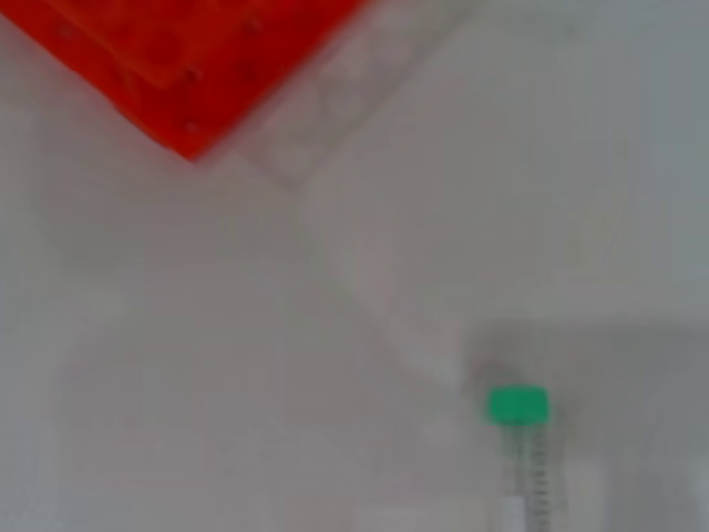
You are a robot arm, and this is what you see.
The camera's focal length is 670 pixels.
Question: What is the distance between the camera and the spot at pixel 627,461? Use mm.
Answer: Estimated at 287 mm.

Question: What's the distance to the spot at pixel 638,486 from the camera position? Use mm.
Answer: Estimated at 285 mm.

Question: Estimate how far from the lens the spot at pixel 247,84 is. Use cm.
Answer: It's roughly 31.5 cm from the lens.

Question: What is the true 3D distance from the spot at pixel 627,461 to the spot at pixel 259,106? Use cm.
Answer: Looks like 23.0 cm.

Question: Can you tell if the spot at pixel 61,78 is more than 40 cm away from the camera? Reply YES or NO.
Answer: NO.

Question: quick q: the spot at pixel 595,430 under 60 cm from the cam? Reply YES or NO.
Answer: YES.

